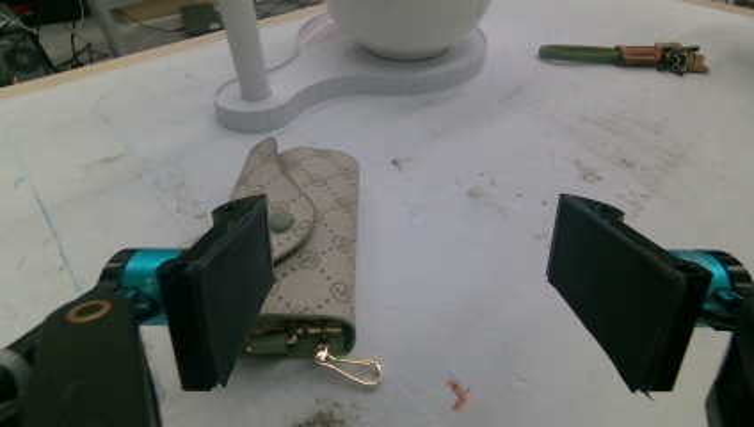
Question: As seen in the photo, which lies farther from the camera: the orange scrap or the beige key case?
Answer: Looks like the beige key case.

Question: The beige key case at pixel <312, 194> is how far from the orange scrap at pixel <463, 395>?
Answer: Close to 10.4 centimeters.

